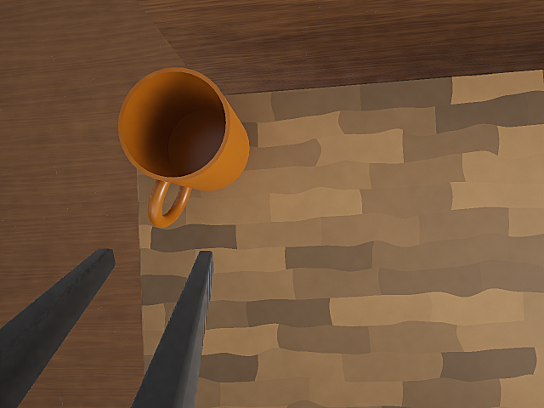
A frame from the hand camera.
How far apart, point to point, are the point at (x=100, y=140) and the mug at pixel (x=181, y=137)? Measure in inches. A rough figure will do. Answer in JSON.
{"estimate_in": 33}
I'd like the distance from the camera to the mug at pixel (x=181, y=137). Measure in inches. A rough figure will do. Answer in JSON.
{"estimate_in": 13}
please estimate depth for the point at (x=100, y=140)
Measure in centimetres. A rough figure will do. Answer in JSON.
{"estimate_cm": 101}
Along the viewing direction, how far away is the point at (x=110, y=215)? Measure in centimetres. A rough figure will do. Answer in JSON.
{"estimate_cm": 100}
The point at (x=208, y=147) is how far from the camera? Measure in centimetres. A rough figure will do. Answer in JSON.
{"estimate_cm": 32}
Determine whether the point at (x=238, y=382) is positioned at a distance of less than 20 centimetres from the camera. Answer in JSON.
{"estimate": false}
